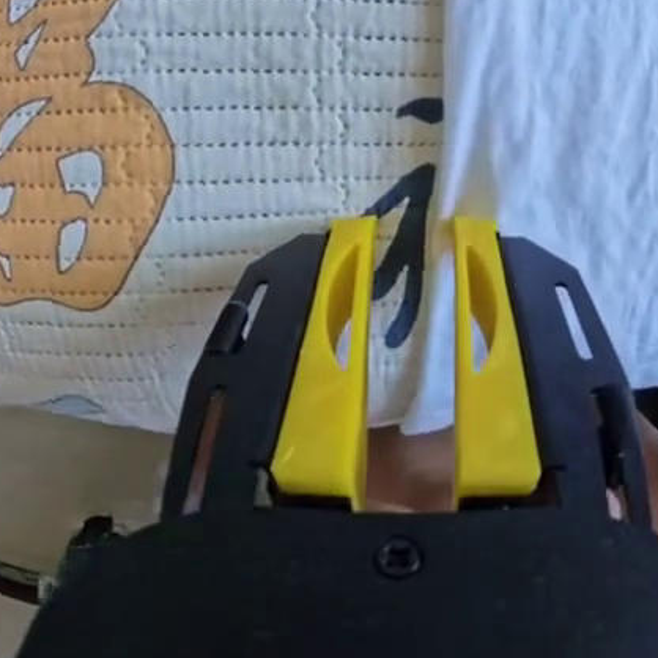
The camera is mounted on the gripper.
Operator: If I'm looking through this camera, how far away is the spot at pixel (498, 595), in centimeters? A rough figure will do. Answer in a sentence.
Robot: The spot at pixel (498, 595) appears at a camera distance of 5 centimeters.
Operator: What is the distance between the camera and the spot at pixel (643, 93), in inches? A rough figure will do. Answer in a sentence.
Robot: From where the picture was taken, the spot at pixel (643, 93) is about 5 inches away.
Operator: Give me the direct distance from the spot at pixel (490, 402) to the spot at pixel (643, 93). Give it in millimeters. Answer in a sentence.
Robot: Measured point to point, the spot at pixel (490, 402) and the spot at pixel (643, 93) are 165 millimeters apart.
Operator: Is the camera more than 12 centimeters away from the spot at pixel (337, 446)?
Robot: no
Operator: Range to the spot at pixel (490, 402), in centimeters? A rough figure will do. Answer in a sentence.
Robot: The range from the camera to the spot at pixel (490, 402) is 7 centimeters.
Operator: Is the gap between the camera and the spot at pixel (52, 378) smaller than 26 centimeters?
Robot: yes
